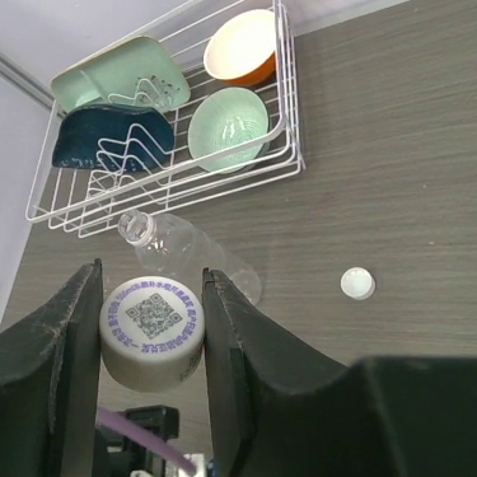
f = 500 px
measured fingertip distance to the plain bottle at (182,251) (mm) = 325
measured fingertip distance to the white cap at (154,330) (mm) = 22
